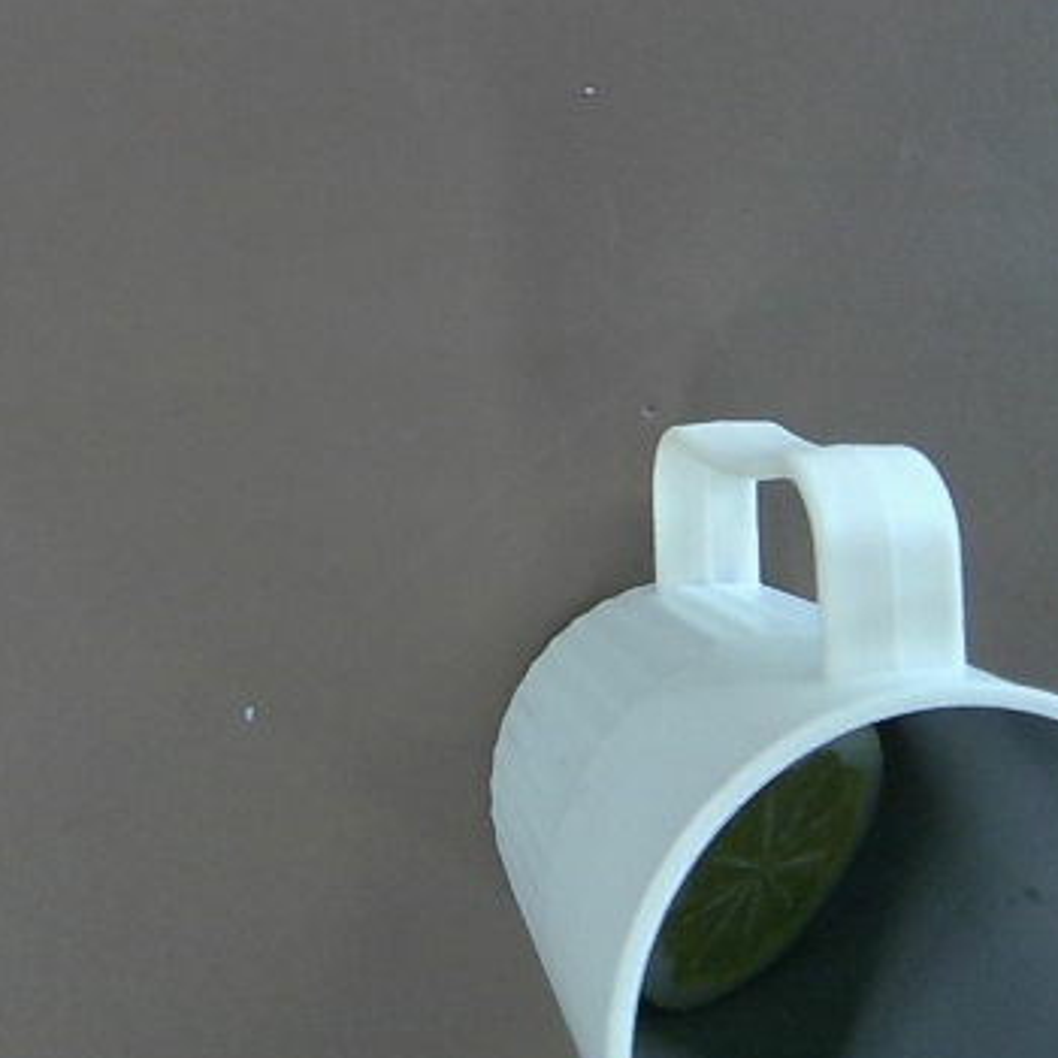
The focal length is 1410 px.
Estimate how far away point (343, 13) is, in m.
0.251
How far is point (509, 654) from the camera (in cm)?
25.6
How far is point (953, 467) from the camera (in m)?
0.262
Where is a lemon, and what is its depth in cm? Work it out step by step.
Position in the image: (772, 869)
Edges: (662, 1007), (876, 733)
Size in the image = √((876 − 662)² + (1007 − 733)²) = 348 px
Actual size ≈ 6.0 cm
Depth = focal length × actual size / size in the image = 1410 × 6.0 / 348 = 24.3 cm
